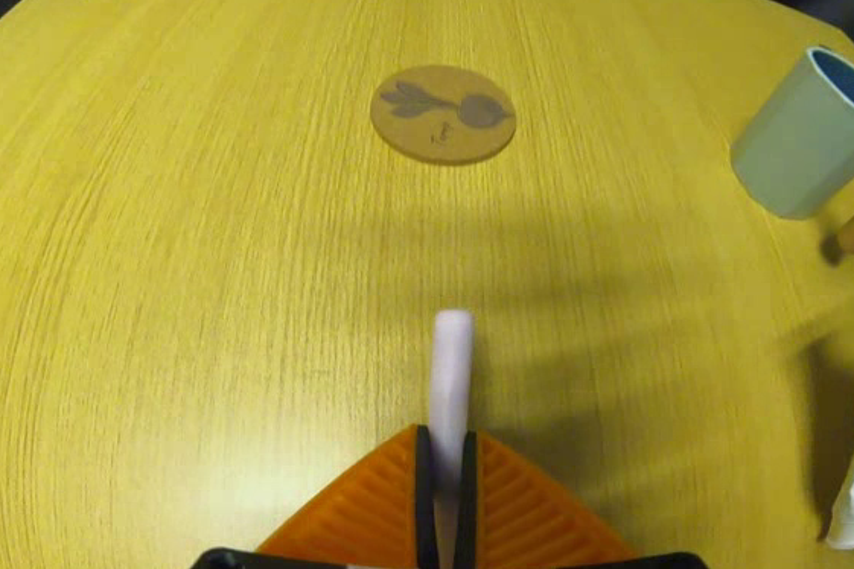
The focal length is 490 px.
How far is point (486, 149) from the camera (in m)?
0.255
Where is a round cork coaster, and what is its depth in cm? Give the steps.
Position in the image: (443, 114)
Edge pixels: (372, 114), (513, 114)
Size in pixels = 513 − 372 = 141 px
Actual size ≈ 8.2 cm
Depth = focal length × actual size ÷ size in pixels = 490 × 8.2 ÷ 141 = 28.5 cm
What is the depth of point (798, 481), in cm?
17.3
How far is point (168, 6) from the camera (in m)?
0.305
